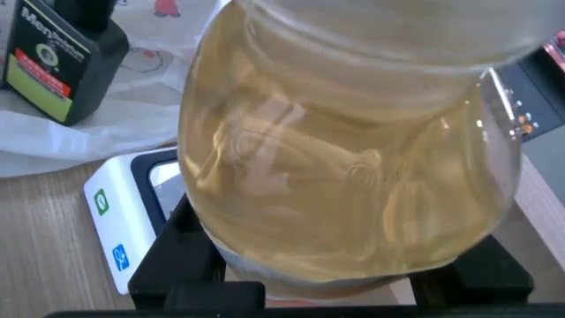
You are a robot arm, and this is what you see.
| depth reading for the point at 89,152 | 21.9 centimetres |
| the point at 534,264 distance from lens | 27.1 centimetres |
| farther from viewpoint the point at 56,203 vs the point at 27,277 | The point at 56,203 |
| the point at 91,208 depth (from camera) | 22.6 centimetres |
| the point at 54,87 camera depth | 22.4 centimetres |
